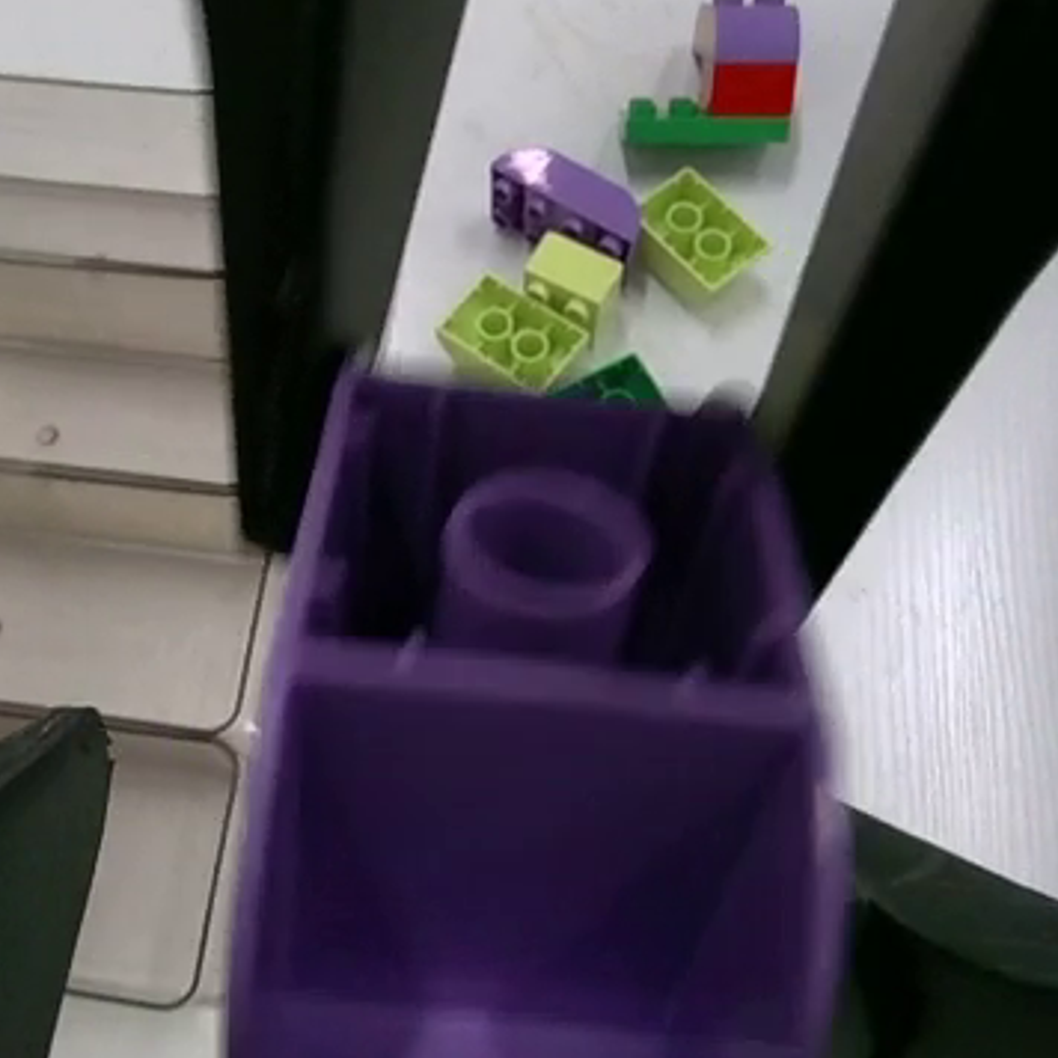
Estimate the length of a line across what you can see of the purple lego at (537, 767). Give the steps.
Actual span ≈ 3.2 cm
Edges: (263, 743), (825, 793)
Span in the image = √((825 − 263)² + (793 − 743)²) = 564 px
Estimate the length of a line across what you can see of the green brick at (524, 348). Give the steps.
Actual span ≈ 4.6 cm
Edges: (456, 310), (562, 370)
Span in the image = √((562 − 456)² + (370 − 310)²) = 122 px
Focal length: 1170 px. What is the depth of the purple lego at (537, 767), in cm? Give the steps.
Depth = focal length × actual span / span in the image = 1170 × 3.2 / 564 = 6.6 cm
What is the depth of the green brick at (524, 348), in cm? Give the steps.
Depth = focal length × actual span / span in the image = 1170 × 4.6 / 122 = 44.1 cm
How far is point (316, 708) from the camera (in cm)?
6.7
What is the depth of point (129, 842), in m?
0.396
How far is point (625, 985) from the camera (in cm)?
7.5
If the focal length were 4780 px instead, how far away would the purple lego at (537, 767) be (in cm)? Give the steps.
Depth = focal length × actual span / span in the image = 4780 × 3.2 / 564 = 27.1 cm
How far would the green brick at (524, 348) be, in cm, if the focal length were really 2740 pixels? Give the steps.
Depth = focal length × actual span / span in the image = 2740 × 4.6 / 122 = 103.3 cm
